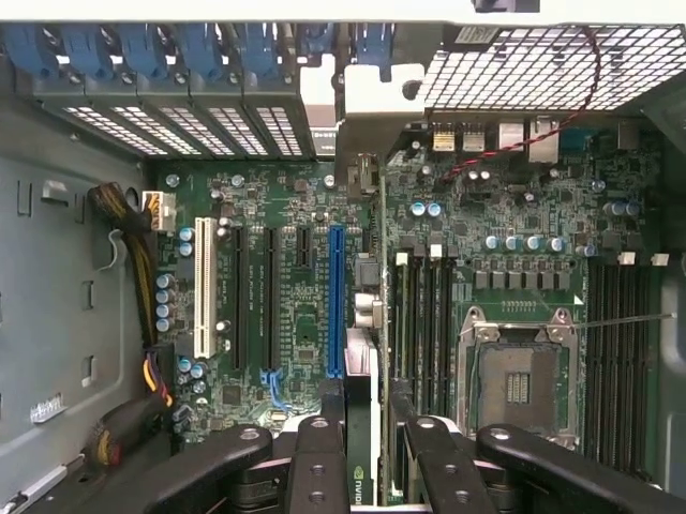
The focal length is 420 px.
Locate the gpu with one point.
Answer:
[362,470]

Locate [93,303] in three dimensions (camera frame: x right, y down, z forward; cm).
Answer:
(-12.6, 2.1, 21.2)

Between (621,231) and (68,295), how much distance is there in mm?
314

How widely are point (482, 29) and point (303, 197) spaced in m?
0.157

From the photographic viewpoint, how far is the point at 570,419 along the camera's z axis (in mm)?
264

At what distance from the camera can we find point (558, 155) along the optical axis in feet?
0.865

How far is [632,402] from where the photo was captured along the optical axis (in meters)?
0.265

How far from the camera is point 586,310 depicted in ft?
0.869

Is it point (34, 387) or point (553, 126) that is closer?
point (34, 387)

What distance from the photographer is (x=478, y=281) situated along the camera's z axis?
258mm

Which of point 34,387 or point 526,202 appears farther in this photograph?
point 526,202

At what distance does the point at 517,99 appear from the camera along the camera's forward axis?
213mm

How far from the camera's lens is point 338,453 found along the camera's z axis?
0.093 metres

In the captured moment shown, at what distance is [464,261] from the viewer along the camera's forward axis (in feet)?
0.869

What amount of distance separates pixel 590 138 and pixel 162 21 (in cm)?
24.9

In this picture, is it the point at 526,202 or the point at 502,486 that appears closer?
the point at 502,486

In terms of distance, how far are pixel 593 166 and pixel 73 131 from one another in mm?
293

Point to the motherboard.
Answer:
(300, 277)

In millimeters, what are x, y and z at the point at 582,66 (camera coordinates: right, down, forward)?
(101, -82, 174)
